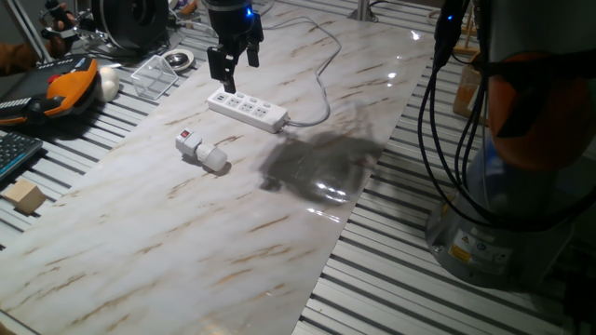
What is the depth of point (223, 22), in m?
0.715
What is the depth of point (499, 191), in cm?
66.5
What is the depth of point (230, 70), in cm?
77.2
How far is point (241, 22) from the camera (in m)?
0.720
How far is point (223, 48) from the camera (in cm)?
74.4
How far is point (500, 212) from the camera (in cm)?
66.4
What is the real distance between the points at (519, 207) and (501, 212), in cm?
2.6
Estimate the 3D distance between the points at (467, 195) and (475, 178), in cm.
3.2
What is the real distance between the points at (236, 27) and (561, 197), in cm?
59.0
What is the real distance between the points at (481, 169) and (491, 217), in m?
0.076
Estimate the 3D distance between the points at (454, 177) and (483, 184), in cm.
6.5
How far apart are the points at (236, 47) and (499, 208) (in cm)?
51.4
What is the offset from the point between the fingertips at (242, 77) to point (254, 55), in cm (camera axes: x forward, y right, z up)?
0.3, 2.4, 4.5
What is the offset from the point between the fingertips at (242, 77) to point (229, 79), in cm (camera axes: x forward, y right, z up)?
-5.4, -1.7, -1.5
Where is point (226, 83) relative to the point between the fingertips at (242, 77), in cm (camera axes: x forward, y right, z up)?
-5.4, -2.2, -2.2
